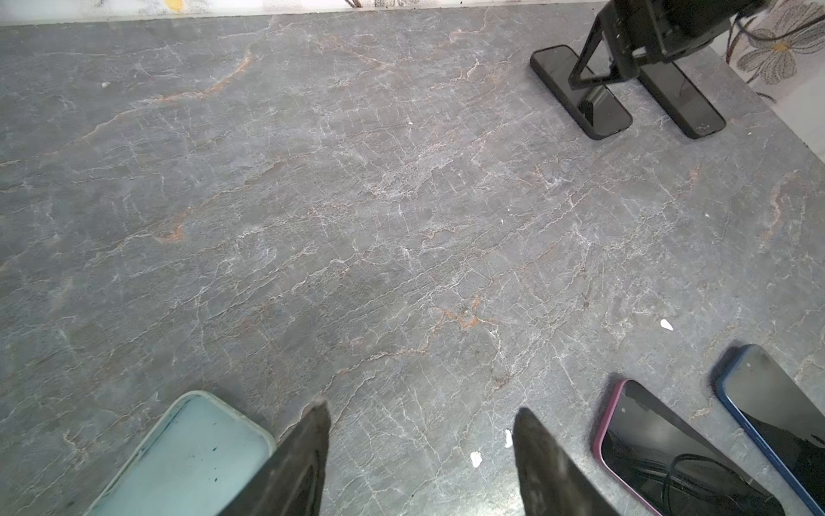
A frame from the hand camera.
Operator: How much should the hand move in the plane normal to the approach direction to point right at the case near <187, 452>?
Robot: 15.0 centimeters left; 10.2 centimeters down
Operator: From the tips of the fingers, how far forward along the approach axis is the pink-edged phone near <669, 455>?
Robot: about 7.1 centimeters
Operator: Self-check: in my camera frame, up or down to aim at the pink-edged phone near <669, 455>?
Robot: down
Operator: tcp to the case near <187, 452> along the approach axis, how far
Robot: about 5.3 centimeters
